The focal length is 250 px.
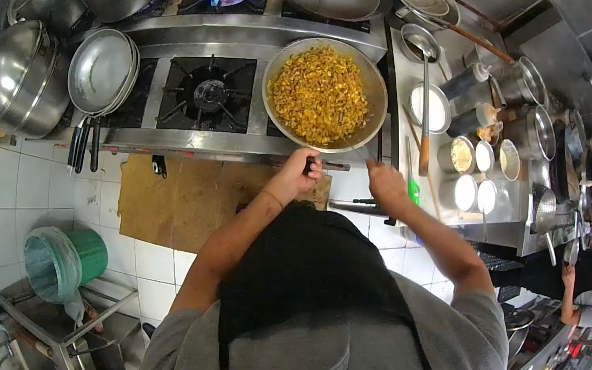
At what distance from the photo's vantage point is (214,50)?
715mm

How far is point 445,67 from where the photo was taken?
2.371 feet

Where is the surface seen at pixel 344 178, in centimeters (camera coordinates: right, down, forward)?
(28.7, -4.0, 143.3)

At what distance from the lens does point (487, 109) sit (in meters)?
0.527

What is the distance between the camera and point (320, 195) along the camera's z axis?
1388 mm

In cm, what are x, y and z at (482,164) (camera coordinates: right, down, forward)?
(60.7, -6.2, 63.5)

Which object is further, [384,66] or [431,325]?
[384,66]

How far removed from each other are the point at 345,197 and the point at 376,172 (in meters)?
0.907

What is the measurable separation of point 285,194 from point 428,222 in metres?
0.290

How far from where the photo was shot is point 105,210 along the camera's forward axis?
1138 millimetres

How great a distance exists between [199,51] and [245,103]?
26.3 cm

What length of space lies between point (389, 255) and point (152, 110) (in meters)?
1.504

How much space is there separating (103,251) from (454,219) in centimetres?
177.6

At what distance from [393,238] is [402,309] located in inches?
52.67

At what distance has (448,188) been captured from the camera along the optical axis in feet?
2.289

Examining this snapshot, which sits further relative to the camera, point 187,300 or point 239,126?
point 239,126

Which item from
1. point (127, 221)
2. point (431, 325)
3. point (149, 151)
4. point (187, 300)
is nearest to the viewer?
point (431, 325)

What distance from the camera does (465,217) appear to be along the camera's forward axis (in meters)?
0.686

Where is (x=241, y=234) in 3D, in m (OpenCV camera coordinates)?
(-0.101, 0.090, 0.439)

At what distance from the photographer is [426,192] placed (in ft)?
2.283

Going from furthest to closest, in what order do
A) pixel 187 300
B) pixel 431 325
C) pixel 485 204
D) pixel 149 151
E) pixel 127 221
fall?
pixel 127 221 > pixel 149 151 > pixel 485 204 > pixel 187 300 > pixel 431 325

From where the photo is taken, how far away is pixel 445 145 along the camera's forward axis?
0.702 meters
